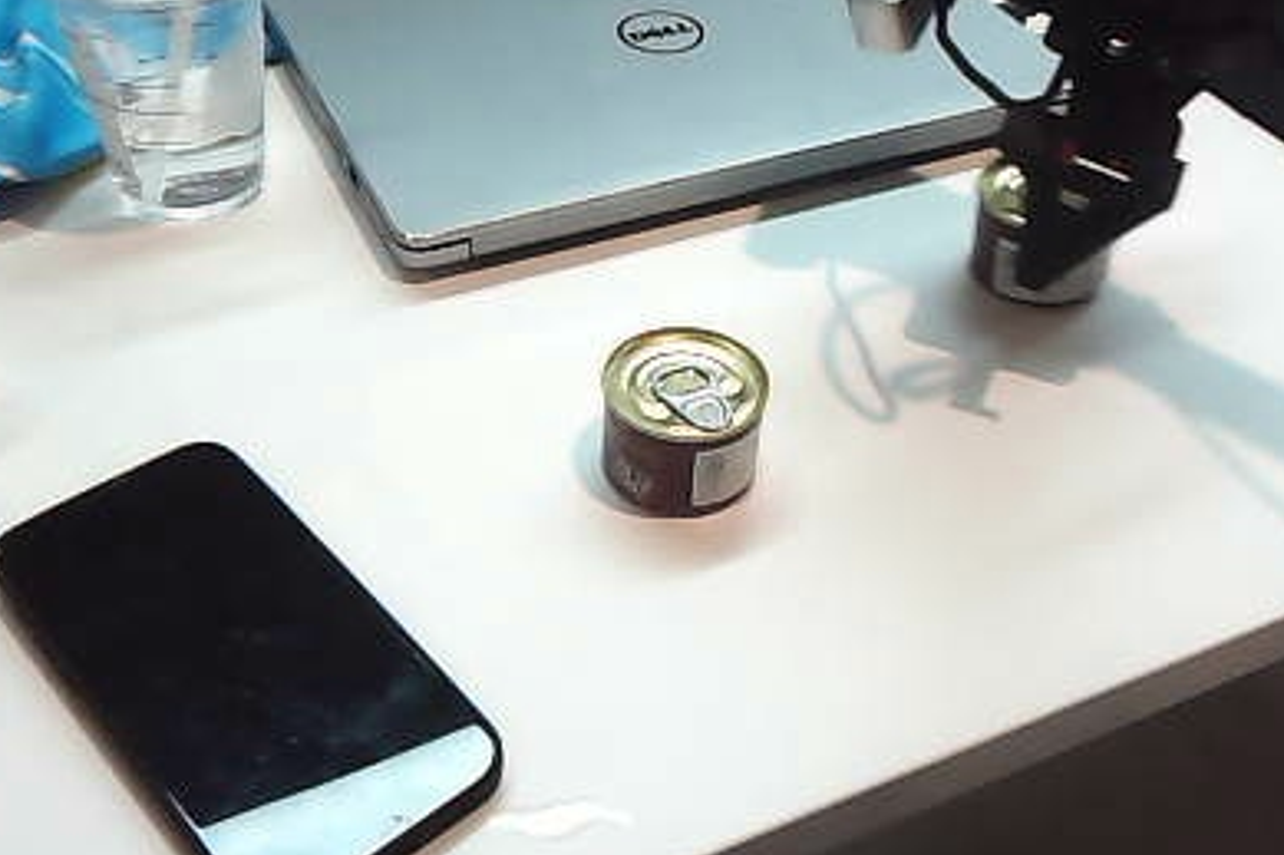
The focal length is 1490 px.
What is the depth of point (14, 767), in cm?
41.0
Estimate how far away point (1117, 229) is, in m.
0.522
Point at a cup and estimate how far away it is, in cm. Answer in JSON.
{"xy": [166, 44], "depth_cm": 54.7}
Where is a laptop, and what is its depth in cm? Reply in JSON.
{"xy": [539, 94], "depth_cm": 64.8}
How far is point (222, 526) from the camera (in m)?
0.465
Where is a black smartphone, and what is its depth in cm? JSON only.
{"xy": [305, 747], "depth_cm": 40.7}
